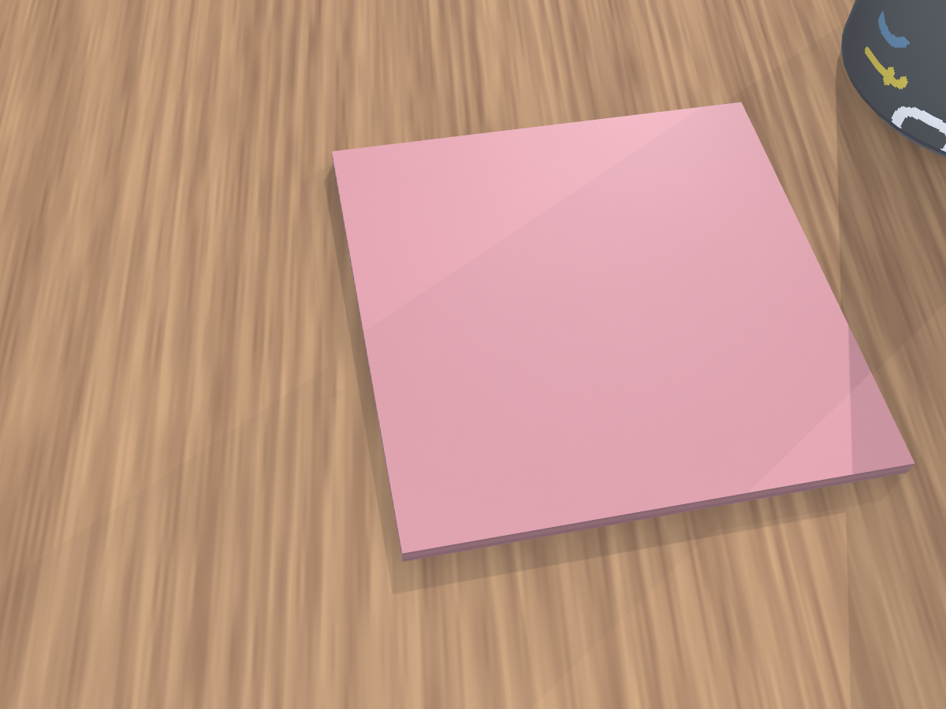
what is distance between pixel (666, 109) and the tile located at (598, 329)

Roughly 69 millimeters.

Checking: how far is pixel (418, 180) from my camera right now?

Roughly 222 millimeters.

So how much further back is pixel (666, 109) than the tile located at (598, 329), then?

Roughly 40 millimeters.

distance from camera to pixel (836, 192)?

Roughly 230 millimeters.

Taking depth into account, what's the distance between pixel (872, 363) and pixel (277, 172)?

Roughly 131 millimeters.

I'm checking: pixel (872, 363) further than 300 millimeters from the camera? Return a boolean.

False

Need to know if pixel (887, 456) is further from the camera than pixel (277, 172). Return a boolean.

False

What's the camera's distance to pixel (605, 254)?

Roughly 213 millimeters.

